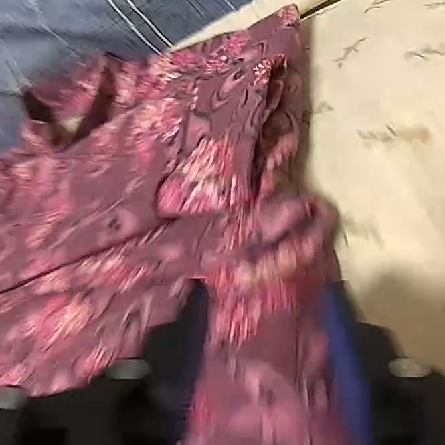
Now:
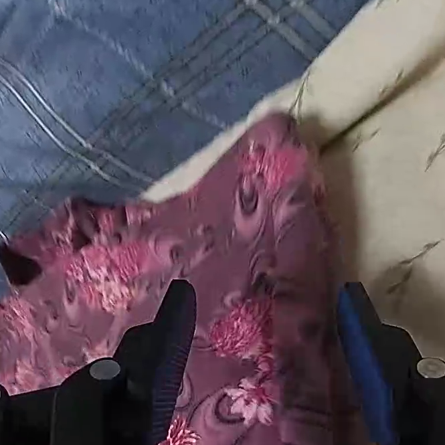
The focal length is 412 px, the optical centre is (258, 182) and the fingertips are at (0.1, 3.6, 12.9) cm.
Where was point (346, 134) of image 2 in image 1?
[309, 14]
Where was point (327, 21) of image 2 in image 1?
out of view
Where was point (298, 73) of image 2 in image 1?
out of view
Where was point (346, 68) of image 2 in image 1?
out of view
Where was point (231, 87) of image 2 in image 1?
out of view
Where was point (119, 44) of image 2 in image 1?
out of view
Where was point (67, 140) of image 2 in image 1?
[118, 1]
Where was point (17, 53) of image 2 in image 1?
out of view
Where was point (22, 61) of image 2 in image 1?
out of view
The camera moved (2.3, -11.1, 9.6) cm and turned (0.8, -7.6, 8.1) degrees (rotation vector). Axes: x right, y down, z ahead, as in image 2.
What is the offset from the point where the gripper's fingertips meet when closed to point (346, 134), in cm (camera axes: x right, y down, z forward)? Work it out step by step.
Match in image 1: (309, 14)
Lens distortion: too large to triangulate
Depth by eye ~ 18.2 cm
Right of the camera = (x - centre x) * depth / focal length = (346 - 258) * 18.2 / 412 = 3.9 cm
Down from the camera = (y - centre y) * depth / focal length = (134 - 182) * 18.2 / 412 = -2.1 cm
Offset = (right, down, depth) - fingertips = (3.9, -2.1, 18.2) - (0.1, 3.6, 12.9) = (3.8, -5.7, 5.3) cm
Would closing now pinch that exact spot? no
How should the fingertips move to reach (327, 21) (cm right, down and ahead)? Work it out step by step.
Match in image 1: out of view, so can't triangulate
Depth by eye ~ 18.5 cm
Right of the camera ~ 3.3 cm
Down from the camera ~ -7.7 cm
Offset = (right, down, depth) - fingertips = (3.3, -7.7, 18.5) - (0.1, 3.6, 12.9) = (3.2, -11.3, 5.6) cm
Would closing now pinch that exact spot? no
